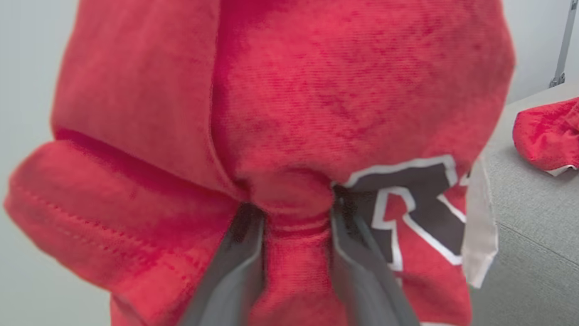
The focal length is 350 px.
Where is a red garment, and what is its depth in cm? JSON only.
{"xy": [289, 58], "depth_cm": 7.9}
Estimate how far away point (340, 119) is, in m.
0.081
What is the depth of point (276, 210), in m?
0.089
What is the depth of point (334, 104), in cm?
8.0
